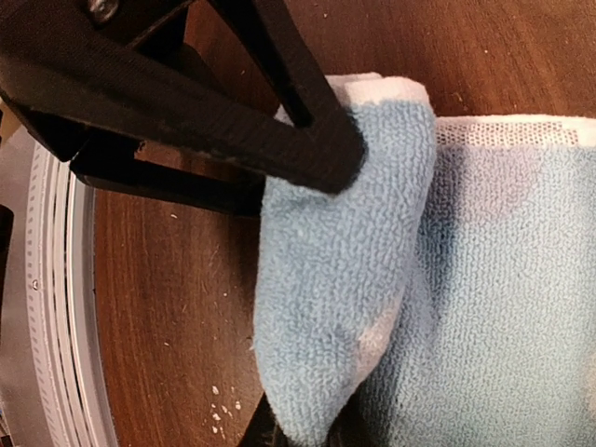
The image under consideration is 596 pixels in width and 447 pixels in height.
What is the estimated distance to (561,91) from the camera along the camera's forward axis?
0.252ft

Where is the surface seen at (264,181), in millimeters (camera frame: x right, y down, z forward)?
(-13, -14, 111)

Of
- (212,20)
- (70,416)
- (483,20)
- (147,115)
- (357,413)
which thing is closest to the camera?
(147,115)

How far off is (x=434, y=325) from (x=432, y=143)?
0.053m

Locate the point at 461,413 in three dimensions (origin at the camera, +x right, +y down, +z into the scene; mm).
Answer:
(51, 62, 80)

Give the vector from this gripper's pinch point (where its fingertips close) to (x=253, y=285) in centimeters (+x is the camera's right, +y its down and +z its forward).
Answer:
(-2.1, -3.0, 2.9)

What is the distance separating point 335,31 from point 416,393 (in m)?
0.138

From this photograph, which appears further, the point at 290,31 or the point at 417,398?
the point at 417,398

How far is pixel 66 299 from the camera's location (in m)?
0.194

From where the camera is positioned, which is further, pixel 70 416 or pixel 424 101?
pixel 70 416

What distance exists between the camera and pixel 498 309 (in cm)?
8.0

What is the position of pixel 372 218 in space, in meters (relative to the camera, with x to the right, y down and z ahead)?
(0.016, -0.001, 0.073)

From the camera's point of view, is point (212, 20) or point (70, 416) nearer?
point (212, 20)

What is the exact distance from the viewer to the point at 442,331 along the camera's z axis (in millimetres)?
86

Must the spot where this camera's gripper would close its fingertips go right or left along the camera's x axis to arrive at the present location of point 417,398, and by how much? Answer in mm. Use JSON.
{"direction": "right", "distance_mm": 35}

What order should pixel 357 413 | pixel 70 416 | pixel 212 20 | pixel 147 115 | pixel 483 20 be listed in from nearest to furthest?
pixel 147 115
pixel 357 413
pixel 483 20
pixel 212 20
pixel 70 416

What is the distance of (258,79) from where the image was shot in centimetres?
12.9

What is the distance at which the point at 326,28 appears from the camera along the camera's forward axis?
0.382 ft

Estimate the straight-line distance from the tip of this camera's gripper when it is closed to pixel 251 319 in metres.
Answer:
0.039

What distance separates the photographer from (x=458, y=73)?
3.68 inches

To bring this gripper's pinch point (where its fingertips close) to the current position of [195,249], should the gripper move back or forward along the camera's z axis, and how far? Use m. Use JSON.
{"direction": "forward", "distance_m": 0.044}

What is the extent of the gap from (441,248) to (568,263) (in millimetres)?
44

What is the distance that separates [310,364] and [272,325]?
1.4cm

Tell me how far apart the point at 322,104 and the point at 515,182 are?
0.213 feet

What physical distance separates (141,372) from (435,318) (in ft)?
0.515

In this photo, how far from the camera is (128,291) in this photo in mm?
157

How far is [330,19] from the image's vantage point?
11.6 centimetres
